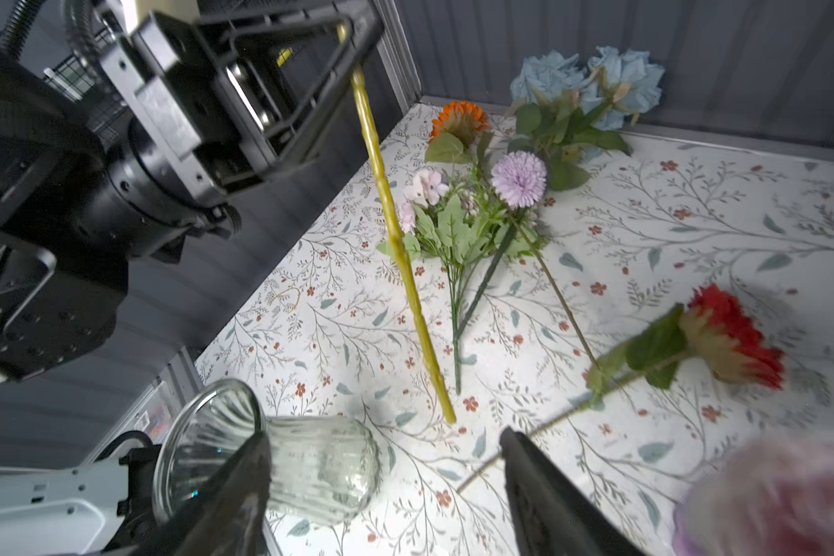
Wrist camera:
Operator: Does the left side of the frame lie nearer to the red daisy @ (x=730, y=337) than the right side does?
Robot: No
Operator: If the picture were rotated 90 degrees to the left, would the lilac pompom @ (x=520, y=177) sit above or below the red daisy @ (x=730, y=337)?
Robot: Below
